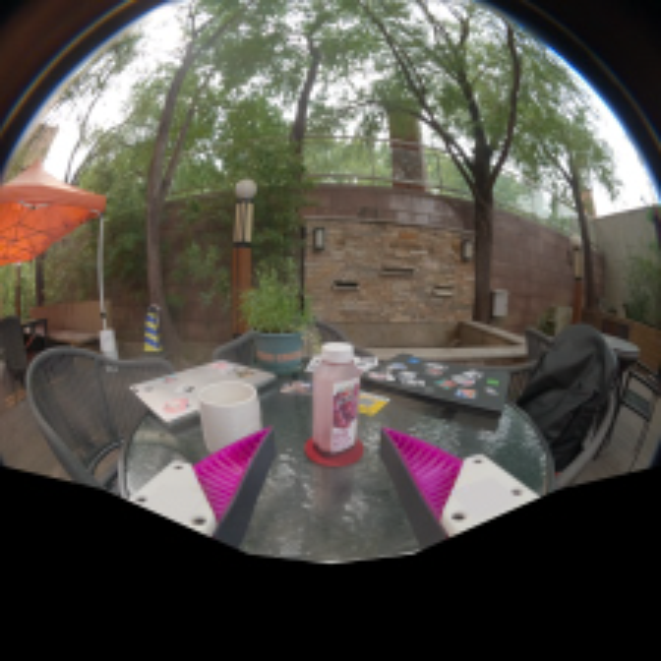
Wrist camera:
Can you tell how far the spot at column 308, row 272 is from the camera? 3.36 m
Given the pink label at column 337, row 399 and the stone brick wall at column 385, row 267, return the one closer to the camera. the pink label
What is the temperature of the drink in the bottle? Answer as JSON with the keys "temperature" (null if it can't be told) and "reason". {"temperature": null, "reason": "The photo can't show how warm or cold the drink is."}
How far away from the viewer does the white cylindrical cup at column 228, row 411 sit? 0.30 m
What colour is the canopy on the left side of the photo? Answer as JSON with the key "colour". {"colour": "orange"}
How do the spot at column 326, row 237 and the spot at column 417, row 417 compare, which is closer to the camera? the spot at column 417, row 417
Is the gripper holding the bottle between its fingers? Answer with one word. No
